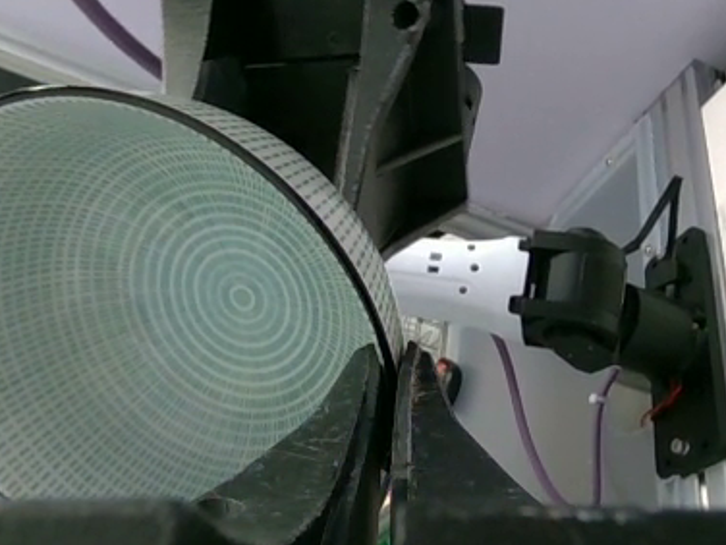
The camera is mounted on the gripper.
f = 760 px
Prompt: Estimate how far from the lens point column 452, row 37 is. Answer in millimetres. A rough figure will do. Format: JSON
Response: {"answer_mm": 228}

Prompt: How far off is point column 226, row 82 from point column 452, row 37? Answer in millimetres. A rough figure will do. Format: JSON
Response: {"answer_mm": 71}

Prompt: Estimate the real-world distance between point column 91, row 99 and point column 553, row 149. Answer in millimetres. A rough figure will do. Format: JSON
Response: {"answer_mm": 742}

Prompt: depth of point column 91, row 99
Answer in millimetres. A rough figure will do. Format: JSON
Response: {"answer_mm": 144}

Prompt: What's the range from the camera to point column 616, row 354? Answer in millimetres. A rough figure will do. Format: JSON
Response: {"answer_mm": 534}

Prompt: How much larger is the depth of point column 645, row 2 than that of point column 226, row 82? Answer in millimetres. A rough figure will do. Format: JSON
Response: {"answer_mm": 428}

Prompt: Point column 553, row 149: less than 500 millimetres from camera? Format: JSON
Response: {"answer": false}

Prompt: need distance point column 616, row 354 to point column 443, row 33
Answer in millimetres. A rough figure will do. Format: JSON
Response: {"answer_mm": 369}

